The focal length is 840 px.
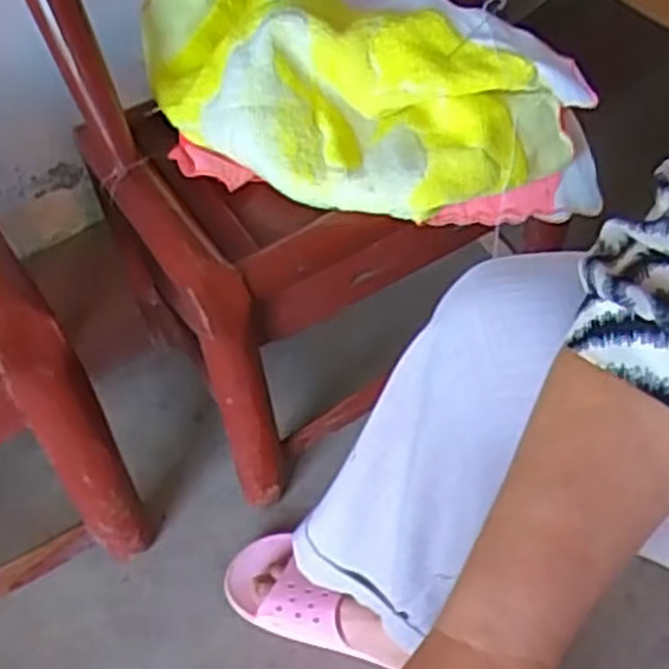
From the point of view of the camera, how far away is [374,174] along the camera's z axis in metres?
0.632

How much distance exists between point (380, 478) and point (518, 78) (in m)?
0.332

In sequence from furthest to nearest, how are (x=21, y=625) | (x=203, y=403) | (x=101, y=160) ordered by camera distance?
(x=203, y=403), (x=21, y=625), (x=101, y=160)

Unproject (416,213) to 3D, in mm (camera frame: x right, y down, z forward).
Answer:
(63, -92, 636)

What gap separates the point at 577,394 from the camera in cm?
29.3

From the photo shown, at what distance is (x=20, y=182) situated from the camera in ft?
3.180

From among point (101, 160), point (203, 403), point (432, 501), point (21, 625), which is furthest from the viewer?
point (203, 403)

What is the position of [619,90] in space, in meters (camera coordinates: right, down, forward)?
(0.359, -0.306, 1.028)

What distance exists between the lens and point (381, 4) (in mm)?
747

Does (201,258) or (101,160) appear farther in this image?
(101,160)

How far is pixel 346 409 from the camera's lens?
819 mm

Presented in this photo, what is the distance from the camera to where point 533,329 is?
371 mm

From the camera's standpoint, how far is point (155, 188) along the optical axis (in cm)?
69.1

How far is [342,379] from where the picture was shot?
38.92 inches

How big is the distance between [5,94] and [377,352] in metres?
0.469

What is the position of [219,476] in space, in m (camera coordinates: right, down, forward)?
(-0.114, 0.144, 0.855)

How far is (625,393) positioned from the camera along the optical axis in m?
0.289

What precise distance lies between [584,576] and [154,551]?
2.020 feet

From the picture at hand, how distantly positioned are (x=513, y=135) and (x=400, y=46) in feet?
0.358

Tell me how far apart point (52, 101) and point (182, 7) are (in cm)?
24.7

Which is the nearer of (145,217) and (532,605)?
(532,605)

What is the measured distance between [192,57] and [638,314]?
52.4 cm

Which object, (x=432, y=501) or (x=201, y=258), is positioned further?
(x=201, y=258)
